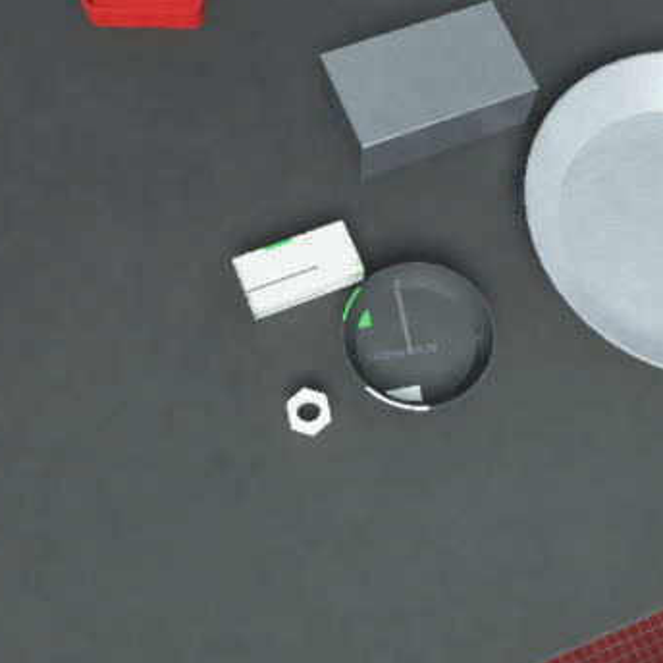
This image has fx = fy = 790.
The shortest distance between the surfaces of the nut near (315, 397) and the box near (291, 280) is 46 mm.
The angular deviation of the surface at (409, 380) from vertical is 90 degrees.
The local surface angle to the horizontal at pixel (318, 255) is 0 degrees.
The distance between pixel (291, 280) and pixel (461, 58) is 152 mm.
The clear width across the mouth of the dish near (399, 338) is 75 mm.
